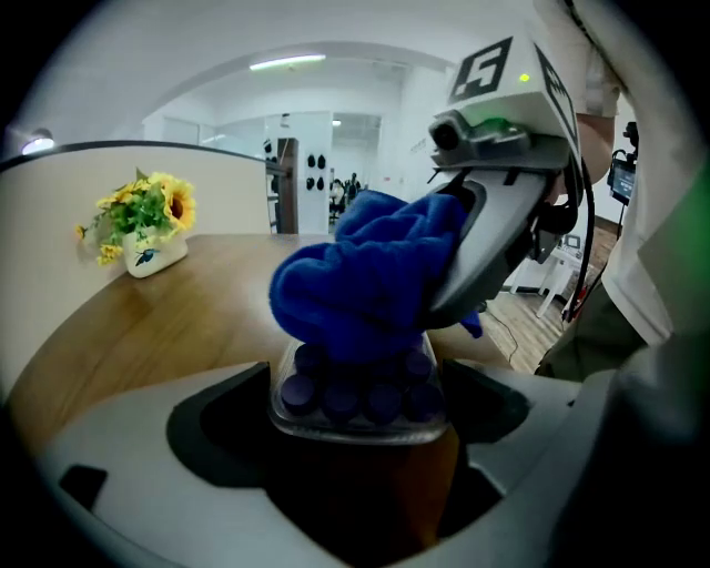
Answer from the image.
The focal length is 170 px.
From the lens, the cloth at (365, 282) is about 7.3 centimeters away.
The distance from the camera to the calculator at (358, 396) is 8.0 centimeters.
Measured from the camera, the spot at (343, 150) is 294.6 centimeters away.
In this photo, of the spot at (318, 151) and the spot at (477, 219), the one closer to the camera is the spot at (477, 219).
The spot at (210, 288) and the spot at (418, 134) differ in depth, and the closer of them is the spot at (210, 288).
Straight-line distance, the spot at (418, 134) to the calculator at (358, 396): 238.3 centimeters.
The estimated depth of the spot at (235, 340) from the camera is 12.0 centimeters.
